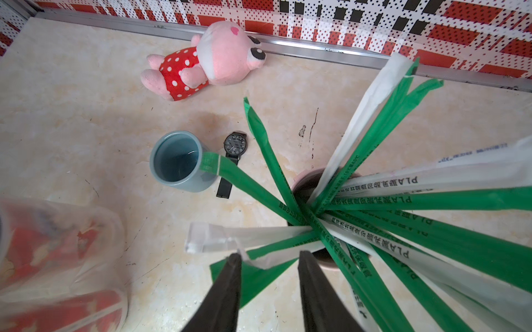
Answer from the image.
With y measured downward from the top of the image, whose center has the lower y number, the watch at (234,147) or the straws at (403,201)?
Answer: the watch
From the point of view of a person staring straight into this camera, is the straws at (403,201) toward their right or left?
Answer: left
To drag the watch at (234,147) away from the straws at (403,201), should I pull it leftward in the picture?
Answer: yes
